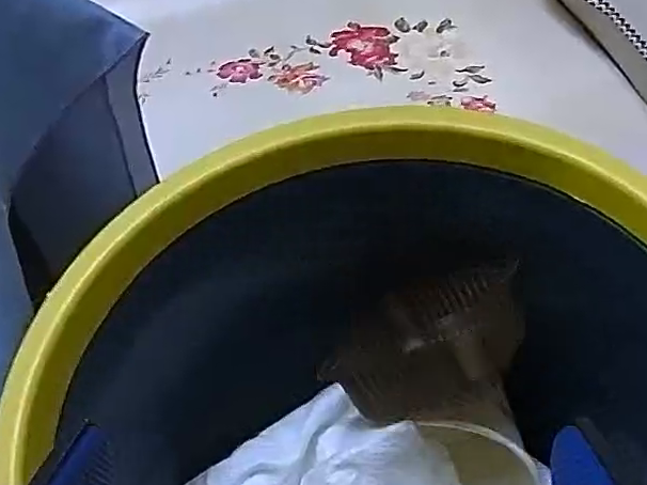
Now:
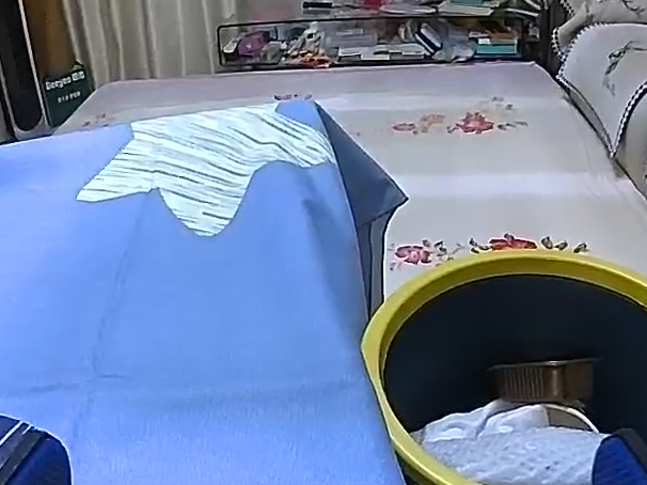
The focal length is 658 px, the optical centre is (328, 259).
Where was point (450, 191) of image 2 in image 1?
out of view
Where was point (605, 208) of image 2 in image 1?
out of view
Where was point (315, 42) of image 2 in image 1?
out of view
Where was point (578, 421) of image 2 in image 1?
[480, 438]
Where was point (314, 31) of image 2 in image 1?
out of view
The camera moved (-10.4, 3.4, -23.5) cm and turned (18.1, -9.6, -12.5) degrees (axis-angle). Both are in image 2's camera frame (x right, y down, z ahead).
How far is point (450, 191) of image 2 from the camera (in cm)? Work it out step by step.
Same point in image 1: out of view, so can't triangulate
Estimated depth ~ 155.3 cm
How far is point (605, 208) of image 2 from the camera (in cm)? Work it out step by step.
Same point in image 1: out of view, so can't triangulate
Estimated depth ~ 143.5 cm
